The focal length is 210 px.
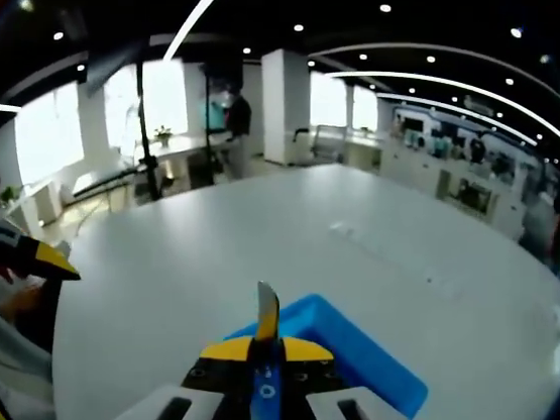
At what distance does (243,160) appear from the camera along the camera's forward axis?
2170 mm

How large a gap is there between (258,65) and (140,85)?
12.795ft

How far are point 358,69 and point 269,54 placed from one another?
196.5 cm

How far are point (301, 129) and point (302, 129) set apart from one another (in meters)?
0.017

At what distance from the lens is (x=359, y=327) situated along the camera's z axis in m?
0.229

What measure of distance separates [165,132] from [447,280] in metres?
3.107

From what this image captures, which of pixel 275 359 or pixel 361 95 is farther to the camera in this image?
pixel 361 95

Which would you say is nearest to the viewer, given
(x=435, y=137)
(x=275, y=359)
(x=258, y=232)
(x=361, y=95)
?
(x=275, y=359)

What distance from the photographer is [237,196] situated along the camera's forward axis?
0.626 meters

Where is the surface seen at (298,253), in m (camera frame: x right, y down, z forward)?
(0.033, 0.078, 0.374)

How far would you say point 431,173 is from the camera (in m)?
1.827

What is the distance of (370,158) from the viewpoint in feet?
9.298

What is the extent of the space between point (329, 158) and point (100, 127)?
382.3 centimetres

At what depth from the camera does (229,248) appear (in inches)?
15.08

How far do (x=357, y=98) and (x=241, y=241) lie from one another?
529.6cm

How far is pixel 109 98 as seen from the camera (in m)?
2.481

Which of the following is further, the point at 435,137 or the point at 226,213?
the point at 435,137

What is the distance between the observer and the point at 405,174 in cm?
209.2

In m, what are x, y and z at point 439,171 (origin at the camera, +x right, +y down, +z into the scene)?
(1.656, -0.449, 1.744)

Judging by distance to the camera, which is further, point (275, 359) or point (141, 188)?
point (141, 188)

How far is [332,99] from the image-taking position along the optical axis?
163.33 inches

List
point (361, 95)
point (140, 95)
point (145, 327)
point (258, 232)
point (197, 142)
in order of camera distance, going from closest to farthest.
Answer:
point (145, 327)
point (258, 232)
point (140, 95)
point (197, 142)
point (361, 95)

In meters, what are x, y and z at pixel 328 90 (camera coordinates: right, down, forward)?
(1.068, -2.600, 4.023)
